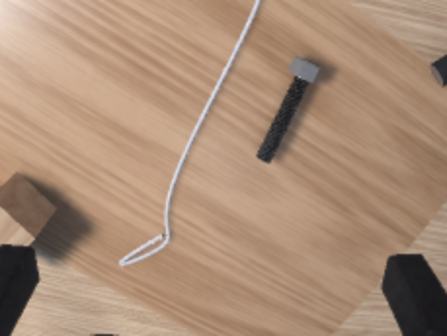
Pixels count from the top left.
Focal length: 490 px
### How far does pixel (266, 71) lie from the point of view of this shot? Roughly is fine.
Around 0.32m

### What's the distance to pixel (289, 215) from the camera position? Roughly is fine.
Around 0.36m

### Tell me how far into the scene the block at (7, 220) sits, measured from the camera. Roughly is fine.
Around 0.31m

### Estimate the true distance between the bolt at (289, 106) and pixel (266, 71). Roughly is fine.
Around 0.03m

